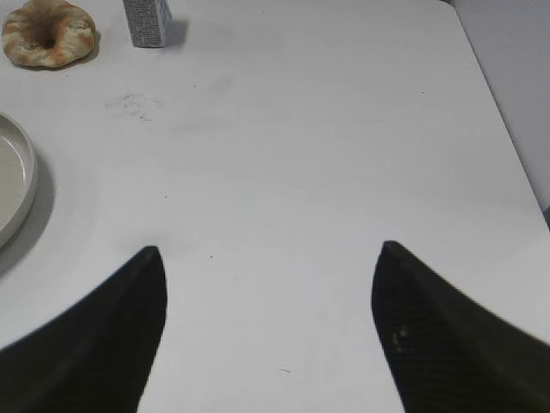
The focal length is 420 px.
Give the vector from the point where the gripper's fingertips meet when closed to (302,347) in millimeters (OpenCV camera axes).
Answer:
(20, 94, 202)

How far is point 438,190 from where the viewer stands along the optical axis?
0.419 m

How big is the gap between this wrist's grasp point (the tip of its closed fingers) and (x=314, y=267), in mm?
248

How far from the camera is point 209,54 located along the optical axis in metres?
0.525

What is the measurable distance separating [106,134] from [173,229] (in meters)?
0.140

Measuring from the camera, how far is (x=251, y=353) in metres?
0.319

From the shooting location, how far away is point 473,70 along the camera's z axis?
53.4 centimetres

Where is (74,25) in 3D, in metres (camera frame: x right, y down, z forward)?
(-0.235, -0.192, 0.494)

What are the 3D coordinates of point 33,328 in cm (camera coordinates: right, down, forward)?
(-18.4, 10.4, 32.2)

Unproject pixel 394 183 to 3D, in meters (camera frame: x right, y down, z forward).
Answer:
(0.118, -0.007, 0.422)

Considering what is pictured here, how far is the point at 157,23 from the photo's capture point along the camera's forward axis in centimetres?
49.9

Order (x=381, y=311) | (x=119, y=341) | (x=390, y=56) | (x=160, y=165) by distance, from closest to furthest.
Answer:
1. (x=119, y=341)
2. (x=381, y=311)
3. (x=160, y=165)
4. (x=390, y=56)

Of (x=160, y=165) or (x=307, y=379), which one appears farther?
(x=160, y=165)

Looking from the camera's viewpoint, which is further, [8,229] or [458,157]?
[458,157]

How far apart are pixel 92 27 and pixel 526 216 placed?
522 millimetres

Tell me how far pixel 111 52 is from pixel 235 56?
0.494 feet

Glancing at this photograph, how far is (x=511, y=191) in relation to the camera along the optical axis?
424 millimetres

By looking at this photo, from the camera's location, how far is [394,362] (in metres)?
0.108

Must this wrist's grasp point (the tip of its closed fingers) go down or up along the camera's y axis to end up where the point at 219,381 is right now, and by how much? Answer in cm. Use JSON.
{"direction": "down", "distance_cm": 11.2}

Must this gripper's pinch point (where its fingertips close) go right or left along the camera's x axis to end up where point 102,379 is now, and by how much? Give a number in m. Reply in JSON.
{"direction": "left", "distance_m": 0.030}

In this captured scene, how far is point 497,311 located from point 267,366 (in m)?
0.194

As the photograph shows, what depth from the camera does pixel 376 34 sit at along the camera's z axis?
568mm

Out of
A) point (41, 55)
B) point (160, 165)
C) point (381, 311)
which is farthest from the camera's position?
point (41, 55)

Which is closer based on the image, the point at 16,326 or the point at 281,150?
the point at 16,326

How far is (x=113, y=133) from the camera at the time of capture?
440 mm

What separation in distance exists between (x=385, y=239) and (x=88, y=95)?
0.354m

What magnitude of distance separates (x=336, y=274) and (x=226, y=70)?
0.284 m
